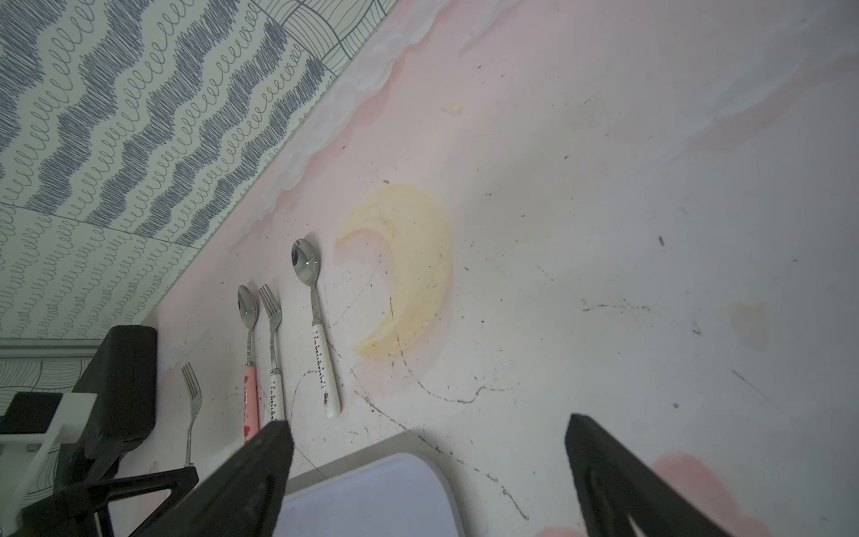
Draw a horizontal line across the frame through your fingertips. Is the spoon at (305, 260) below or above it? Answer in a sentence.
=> In the frame, the spoon at (305, 260) is above the fingertips.
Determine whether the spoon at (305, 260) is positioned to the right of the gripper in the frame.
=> nope
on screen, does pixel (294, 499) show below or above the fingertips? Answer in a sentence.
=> In the photo, pixel (294, 499) is below the fingertips.
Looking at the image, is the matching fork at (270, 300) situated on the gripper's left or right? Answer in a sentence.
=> Aligning the TCP with the matching fork at (270, 300) requires a shift to the left.
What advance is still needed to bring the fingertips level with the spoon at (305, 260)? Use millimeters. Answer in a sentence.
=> Measured along the approach axis, the fingertips are short of the spoon at (305, 260) by 228mm.
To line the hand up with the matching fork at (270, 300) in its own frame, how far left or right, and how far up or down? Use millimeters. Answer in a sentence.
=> The in-plane displacement from the gripper axis to the matching fork at (270, 300) amounts to 194mm left and 116mm down.
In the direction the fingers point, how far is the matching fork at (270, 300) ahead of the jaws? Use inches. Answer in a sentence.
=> Along the gripper's pointing direction, the matching fork at (270, 300) lies ahead of the fingertips by 9.8in.
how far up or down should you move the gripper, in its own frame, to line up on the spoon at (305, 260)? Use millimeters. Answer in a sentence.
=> The TCP, moving up or down in the gripper's frame to center on the spoon at (305, 260), needs to go 54mm down.
